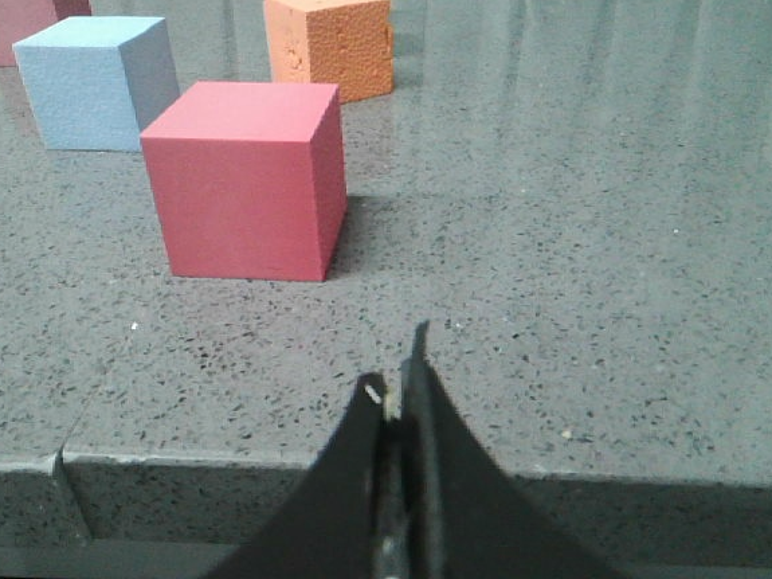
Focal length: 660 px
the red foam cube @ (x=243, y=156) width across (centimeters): 7.8
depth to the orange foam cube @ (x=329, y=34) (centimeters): 40.2
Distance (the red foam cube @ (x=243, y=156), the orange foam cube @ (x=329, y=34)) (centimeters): 19.5
